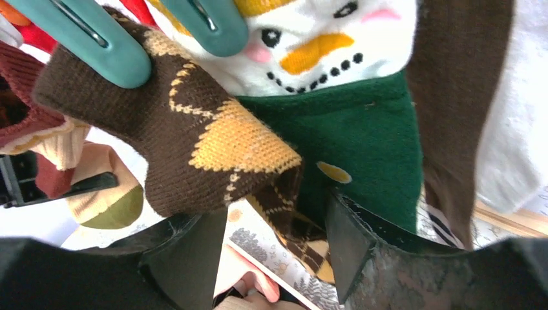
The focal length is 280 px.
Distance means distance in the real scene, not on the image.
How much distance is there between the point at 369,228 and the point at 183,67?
84 mm

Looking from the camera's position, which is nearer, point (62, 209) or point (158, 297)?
point (158, 297)

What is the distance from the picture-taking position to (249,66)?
10.5 cm

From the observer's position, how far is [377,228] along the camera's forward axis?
0.088 m

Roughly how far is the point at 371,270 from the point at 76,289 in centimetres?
6.5

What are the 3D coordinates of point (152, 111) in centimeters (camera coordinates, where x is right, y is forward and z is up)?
(-4.6, 10.4, 1.8)

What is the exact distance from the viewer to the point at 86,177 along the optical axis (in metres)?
0.279

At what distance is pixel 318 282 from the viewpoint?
380 mm

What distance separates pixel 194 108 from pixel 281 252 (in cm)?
37.4

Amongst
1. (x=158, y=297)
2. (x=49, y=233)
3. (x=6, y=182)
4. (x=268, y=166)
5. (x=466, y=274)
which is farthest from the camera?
(x=49, y=233)

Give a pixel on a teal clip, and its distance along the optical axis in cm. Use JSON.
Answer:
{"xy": [83, 39], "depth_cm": 8.5}

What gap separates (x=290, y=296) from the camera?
35.0 centimetres

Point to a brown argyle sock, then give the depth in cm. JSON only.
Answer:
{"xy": [194, 129], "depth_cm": 9.8}

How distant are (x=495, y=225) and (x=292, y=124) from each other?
1.138 ft

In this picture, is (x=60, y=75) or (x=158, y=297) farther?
(x=60, y=75)

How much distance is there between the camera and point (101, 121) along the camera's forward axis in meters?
0.104

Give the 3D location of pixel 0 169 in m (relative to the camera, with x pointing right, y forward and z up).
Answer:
(-0.249, 0.250, -0.010)

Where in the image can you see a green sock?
(362, 129)

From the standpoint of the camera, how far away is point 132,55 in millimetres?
94

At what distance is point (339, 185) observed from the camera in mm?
139
